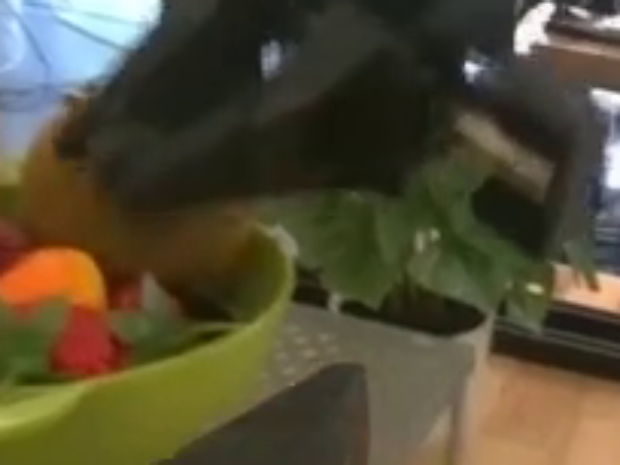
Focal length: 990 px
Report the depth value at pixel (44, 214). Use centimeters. 31.8cm.
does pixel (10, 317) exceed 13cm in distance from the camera Yes.
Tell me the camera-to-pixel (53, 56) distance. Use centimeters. 424.1cm.
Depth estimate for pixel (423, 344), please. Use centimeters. 43.5cm.
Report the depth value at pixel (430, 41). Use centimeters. 26.0cm.
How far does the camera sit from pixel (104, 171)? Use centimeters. 26.8cm.
